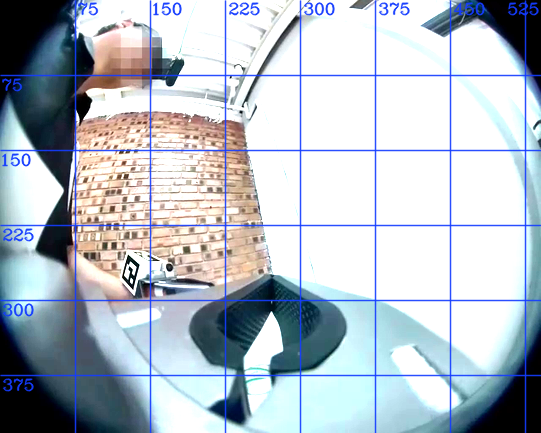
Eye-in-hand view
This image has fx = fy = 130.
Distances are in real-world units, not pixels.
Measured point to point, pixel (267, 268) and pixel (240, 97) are 1832 millimetres apart.
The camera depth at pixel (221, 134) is 1114 millimetres.
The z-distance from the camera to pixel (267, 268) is 915 millimetres.
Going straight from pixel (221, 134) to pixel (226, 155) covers 290 millimetres.
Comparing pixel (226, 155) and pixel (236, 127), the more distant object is pixel (236, 127).
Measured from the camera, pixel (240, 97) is 1181 millimetres away.
